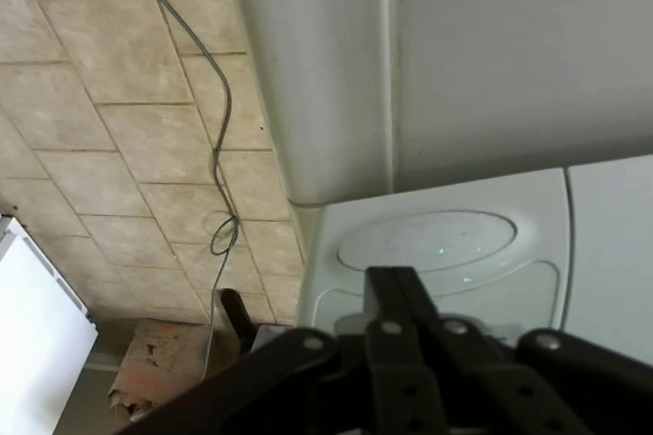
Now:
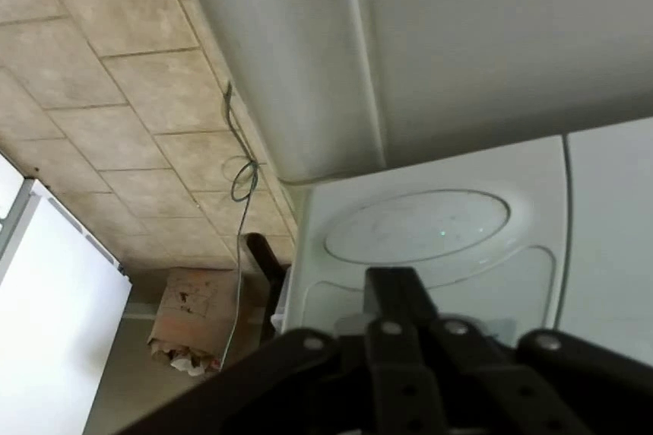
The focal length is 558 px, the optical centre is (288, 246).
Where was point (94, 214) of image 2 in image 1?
[68, 258]
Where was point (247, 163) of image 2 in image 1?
[228, 219]
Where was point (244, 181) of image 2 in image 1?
[224, 236]
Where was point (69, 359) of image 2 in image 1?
[24, 405]
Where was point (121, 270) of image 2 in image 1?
[88, 317]
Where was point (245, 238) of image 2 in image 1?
[220, 293]
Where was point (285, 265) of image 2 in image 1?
[257, 324]
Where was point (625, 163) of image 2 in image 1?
[621, 193]
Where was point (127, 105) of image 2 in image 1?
[116, 152]
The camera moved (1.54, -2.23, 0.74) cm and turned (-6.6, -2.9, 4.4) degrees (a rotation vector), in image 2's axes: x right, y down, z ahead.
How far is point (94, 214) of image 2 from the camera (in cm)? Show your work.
Same point in image 1: (68, 258)
Lens distortion: small
With the camera's turn undone = (68, 258) rotated by (6.6, 2.9, -4.4) degrees = (99, 210)
Parallax in x = 99 - 94 = 5 px, too small to triangulate
Depth ≈ 235.8 cm
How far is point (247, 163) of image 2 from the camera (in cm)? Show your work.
Same point in image 1: (228, 219)
Lens distortion: small
With the camera's turn undone = (228, 219) rotated by (6.6, 2.9, -4.4) degrees = (252, 158)
Parallax in x = 252 - 247 = 5 px, too small to triangulate
Depth ≈ 186.6 cm
